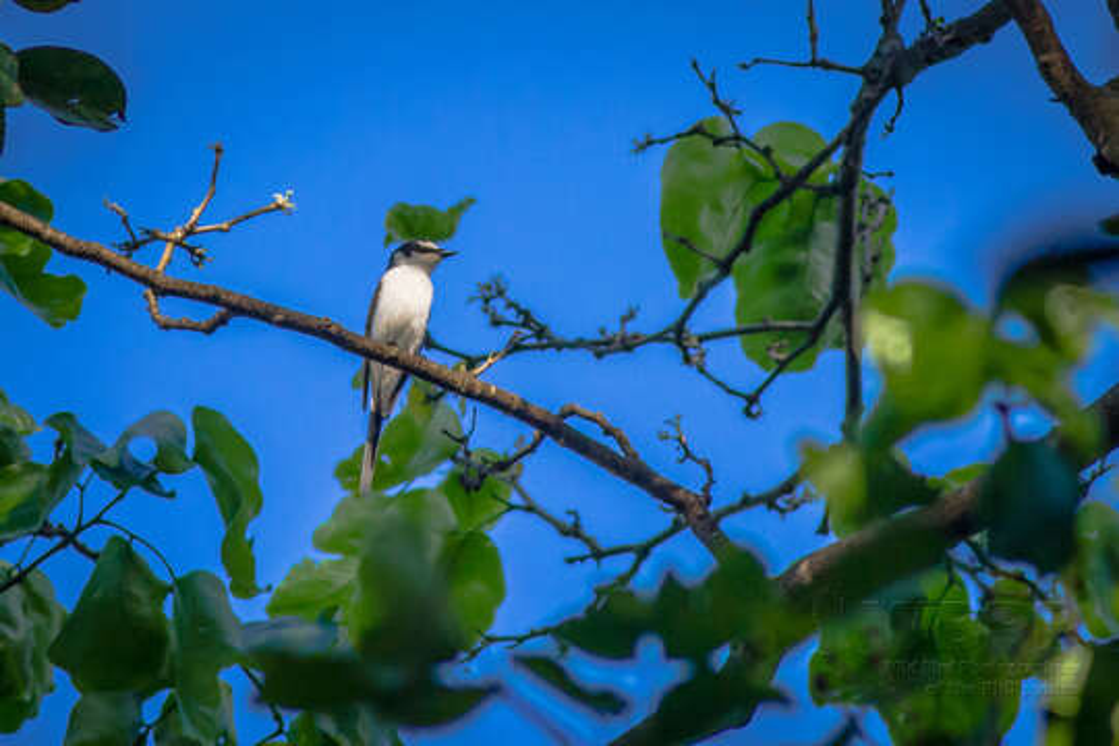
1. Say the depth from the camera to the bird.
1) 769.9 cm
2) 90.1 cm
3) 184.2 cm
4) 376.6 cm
2
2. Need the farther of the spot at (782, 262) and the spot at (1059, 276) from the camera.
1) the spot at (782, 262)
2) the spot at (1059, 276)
1
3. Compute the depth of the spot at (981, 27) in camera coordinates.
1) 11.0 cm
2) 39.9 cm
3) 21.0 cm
2
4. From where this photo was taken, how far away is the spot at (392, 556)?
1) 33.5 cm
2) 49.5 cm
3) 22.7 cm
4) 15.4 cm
3
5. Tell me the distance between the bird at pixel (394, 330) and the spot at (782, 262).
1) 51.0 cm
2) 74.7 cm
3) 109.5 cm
1
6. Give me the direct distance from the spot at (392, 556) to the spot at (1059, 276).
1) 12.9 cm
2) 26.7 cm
1
